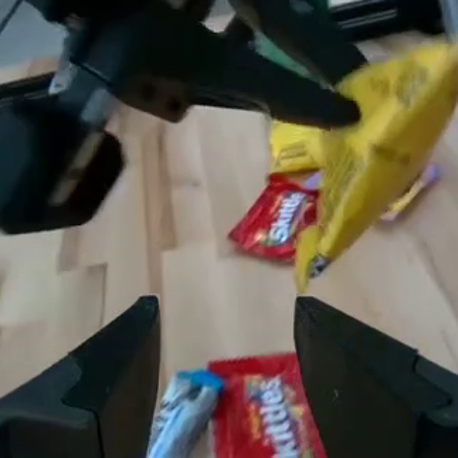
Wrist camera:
Prompt: Scanning the photo from the right edge inward, does the blue-and-silver bar seen at [182, 419] show up later than the red packet seen at [265, 423]?
Response: yes

Prompt: If the red packet seen at [265, 423] and the blue-and-silver bar seen at [182, 419] got mixed up and traded places, where would the blue-and-silver bar seen at [182, 419] sit relative to the red packet seen at [265, 423] afterward, right or left?
Response: right

